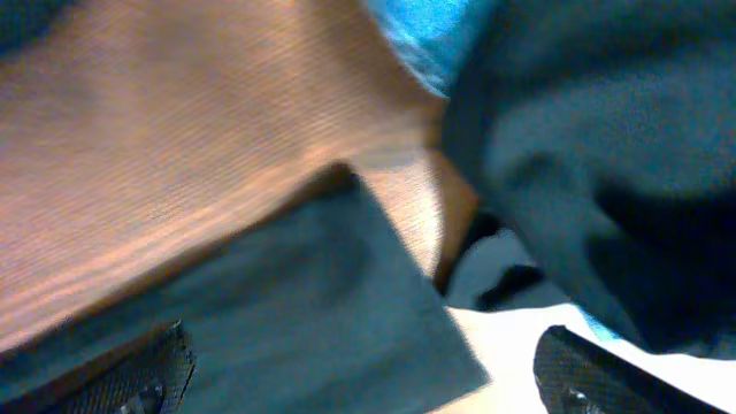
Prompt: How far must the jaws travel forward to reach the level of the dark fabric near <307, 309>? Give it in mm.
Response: 77

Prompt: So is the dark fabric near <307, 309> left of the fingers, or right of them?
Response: left

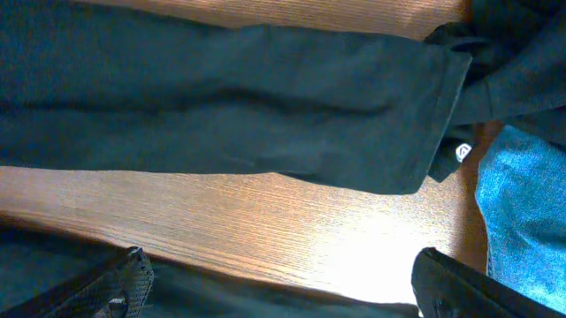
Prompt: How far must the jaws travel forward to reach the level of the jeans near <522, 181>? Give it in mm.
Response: 136

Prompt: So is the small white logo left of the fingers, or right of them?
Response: right

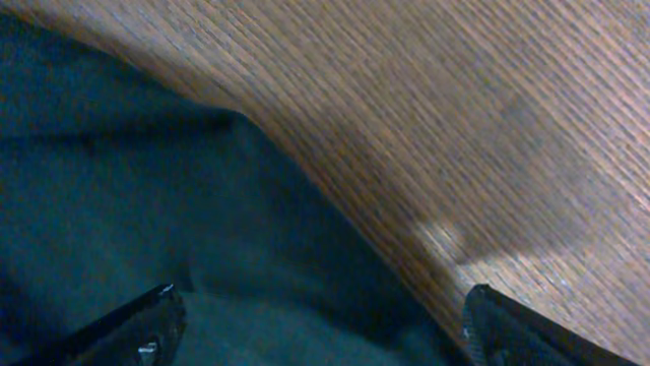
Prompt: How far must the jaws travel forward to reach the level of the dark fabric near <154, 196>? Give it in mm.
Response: 32

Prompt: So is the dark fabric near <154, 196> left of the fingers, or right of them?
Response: left

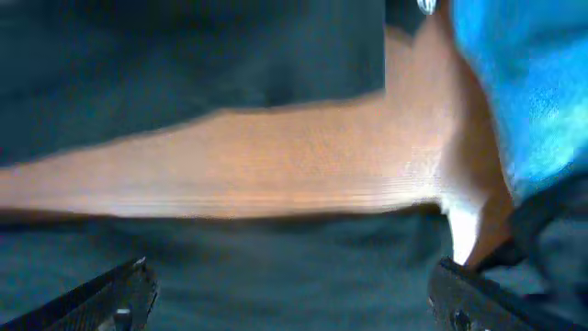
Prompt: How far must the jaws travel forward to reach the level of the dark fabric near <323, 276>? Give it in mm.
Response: 148

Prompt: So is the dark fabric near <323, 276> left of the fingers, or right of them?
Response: right

